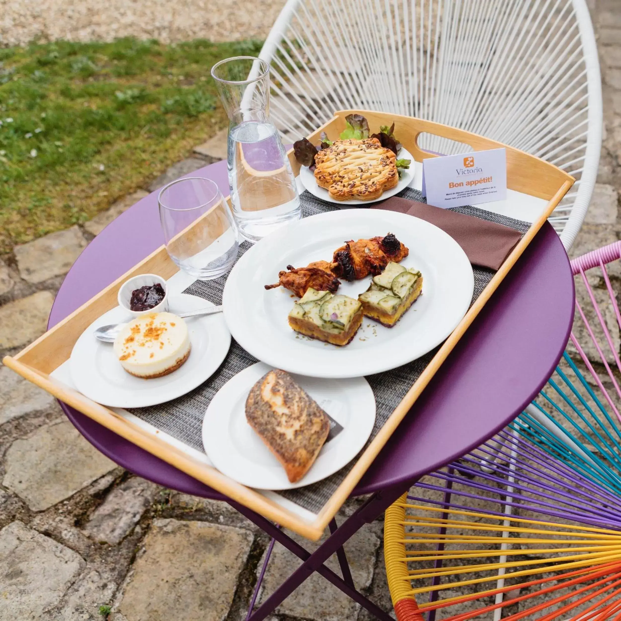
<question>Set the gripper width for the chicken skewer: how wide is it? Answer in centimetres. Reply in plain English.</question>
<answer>A grasp on the chicken skewer requires a jaw opening of about 3.7 centimetres.</answer>
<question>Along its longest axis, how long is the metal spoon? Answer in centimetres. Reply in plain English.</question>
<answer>A ruler laid along the metal spoon would read about 13.5 centimetres.</answer>
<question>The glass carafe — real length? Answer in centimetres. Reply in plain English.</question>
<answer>In the real world, the longest dimension of the glass carafe is about 20.8 centimetres.</answer>
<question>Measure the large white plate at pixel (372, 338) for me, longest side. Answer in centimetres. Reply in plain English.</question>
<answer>A ruler laid along the large white plate at pixel (372, 338) would read about 26.1 centimetres.</answer>
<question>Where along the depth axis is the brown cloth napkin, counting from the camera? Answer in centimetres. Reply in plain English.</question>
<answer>Judging by eye, the brown cloth napkin is 97.1 centimetres from the camera.</answer>
